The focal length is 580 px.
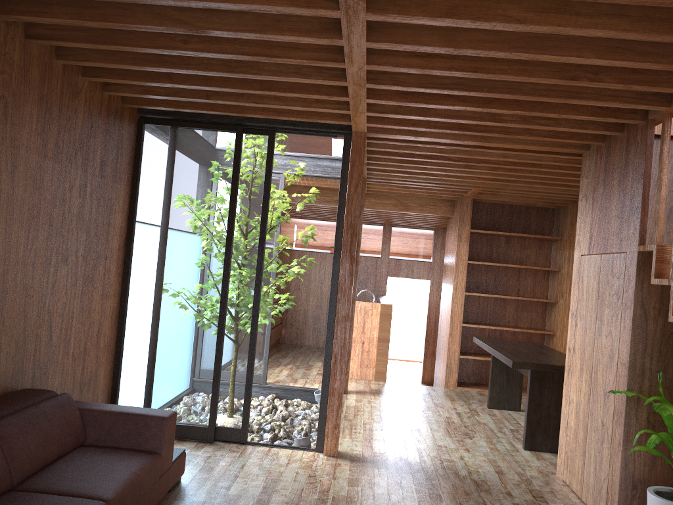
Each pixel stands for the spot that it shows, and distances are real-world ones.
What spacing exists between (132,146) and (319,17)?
220 cm

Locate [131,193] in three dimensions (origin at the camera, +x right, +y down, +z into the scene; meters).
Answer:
(-1.55, -0.45, 4.20)

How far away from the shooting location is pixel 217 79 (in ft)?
11.0

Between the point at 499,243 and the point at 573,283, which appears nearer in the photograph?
the point at 573,283

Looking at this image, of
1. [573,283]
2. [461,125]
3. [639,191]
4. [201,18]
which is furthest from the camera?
[573,283]

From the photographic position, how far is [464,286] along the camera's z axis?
6.98m

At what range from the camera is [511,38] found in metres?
2.47

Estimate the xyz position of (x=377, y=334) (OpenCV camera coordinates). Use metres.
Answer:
(0.38, 0.95, 7.03)

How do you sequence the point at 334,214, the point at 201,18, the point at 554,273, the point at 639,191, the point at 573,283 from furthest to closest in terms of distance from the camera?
the point at 334,214 → the point at 554,273 → the point at 573,283 → the point at 639,191 → the point at 201,18

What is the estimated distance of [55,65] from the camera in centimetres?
310

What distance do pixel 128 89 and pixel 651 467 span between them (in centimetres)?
378

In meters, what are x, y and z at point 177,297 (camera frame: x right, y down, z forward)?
(-1.21, 0.30, 4.19)

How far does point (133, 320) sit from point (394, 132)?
2308mm

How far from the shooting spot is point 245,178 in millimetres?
4241

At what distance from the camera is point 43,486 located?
2424 mm

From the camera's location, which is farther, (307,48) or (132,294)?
(132,294)

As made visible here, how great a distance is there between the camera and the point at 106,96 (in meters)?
3.71

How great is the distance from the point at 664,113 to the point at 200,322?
10.5 feet

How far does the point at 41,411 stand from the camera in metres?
2.72

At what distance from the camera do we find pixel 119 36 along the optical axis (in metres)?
2.81

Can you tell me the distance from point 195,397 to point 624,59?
3.37 m

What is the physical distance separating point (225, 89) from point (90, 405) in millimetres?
1902

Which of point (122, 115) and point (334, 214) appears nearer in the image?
point (122, 115)
